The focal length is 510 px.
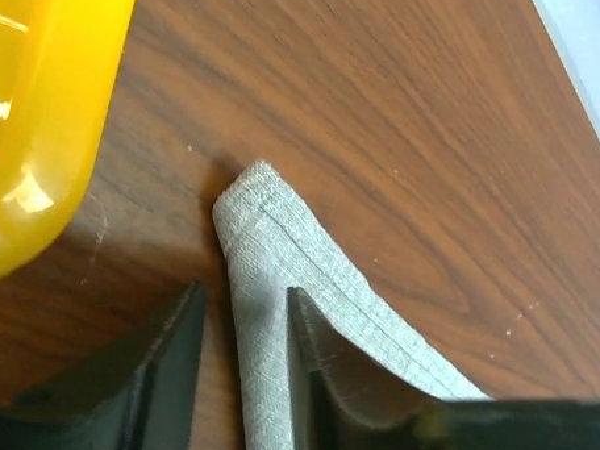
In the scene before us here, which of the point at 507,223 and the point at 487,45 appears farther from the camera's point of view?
the point at 507,223

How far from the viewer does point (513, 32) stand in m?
0.252

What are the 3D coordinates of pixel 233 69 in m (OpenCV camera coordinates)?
(-0.020, -0.046, 0.150)

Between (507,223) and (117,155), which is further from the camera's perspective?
(507,223)

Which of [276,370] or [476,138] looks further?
[476,138]

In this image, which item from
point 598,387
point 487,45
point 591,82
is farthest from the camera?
point 598,387

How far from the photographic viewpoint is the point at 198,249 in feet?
0.494

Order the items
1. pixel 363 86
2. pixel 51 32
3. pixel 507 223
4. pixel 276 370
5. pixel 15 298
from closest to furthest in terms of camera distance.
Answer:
pixel 51 32 → pixel 276 370 → pixel 15 298 → pixel 363 86 → pixel 507 223

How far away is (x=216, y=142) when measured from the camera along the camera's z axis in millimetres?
150

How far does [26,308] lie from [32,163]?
0.074 meters

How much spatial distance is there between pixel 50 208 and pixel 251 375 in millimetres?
109

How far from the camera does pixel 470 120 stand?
0.237 m

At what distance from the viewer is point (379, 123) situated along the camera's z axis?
0.643 ft

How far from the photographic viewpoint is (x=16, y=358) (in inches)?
4.75

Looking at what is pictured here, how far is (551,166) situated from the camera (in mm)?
299

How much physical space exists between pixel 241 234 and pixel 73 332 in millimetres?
52

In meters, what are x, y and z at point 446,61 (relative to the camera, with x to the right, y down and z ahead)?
(0.062, -0.069, 0.219)

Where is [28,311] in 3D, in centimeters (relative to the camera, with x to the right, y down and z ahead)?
(-6.6, 2.1, 12.1)

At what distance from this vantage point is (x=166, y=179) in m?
0.141

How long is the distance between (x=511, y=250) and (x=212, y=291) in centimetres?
18.6

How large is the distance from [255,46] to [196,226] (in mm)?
58

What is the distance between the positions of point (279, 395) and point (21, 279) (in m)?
0.077

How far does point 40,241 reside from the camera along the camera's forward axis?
0.206 ft
